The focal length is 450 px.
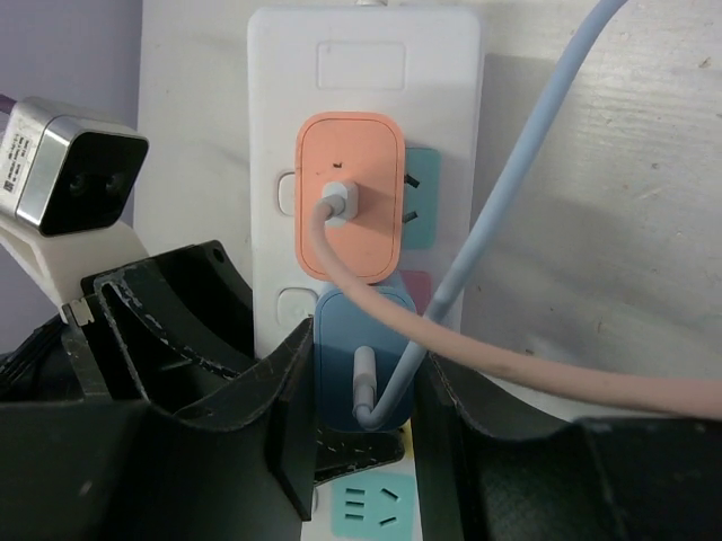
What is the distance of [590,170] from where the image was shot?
0.512 feet

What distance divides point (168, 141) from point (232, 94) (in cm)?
13.1

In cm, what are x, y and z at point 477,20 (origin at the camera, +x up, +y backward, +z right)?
(8.2, -14.0, 3.4)

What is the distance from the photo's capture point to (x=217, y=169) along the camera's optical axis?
35.6 cm

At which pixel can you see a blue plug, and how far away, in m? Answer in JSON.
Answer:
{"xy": [336, 363], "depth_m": 0.102}

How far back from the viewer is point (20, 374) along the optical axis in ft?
0.529

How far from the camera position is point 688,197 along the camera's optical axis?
13.7cm

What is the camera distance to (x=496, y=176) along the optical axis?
18.2cm

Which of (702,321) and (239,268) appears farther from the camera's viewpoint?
(239,268)

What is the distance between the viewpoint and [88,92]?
470 mm

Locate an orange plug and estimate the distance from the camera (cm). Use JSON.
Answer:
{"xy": [377, 169], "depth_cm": 11.9}

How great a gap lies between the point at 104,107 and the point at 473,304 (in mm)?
487

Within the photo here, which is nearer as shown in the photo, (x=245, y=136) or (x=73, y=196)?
(x=73, y=196)

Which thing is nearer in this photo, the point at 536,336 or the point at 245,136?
the point at 536,336

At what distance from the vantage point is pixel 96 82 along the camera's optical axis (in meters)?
0.471

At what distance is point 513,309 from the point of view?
183 millimetres

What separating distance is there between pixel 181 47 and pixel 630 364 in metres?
0.416

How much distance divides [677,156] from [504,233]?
0.064 m

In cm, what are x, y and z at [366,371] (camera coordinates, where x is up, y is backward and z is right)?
(-2.4, -11.2, -0.1)
